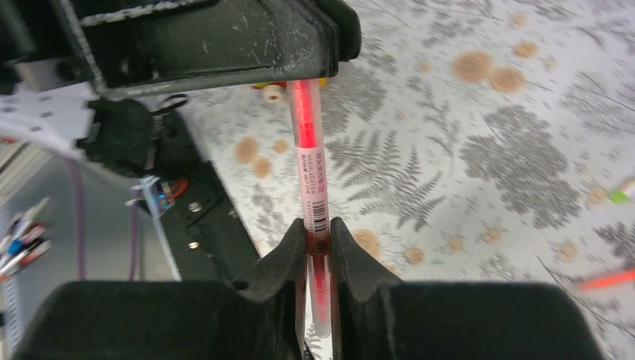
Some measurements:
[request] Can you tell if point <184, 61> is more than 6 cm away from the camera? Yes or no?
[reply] yes
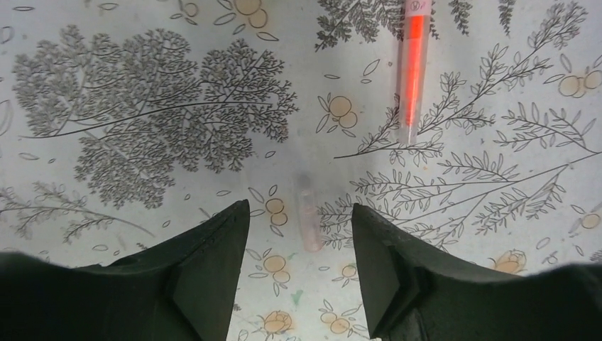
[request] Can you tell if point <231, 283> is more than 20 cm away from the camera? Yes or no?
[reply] no
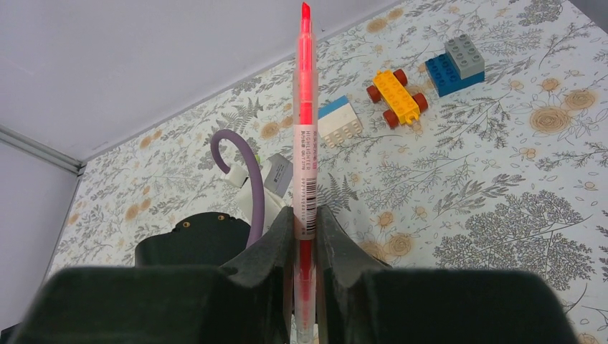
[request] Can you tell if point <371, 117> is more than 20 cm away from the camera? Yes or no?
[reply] yes
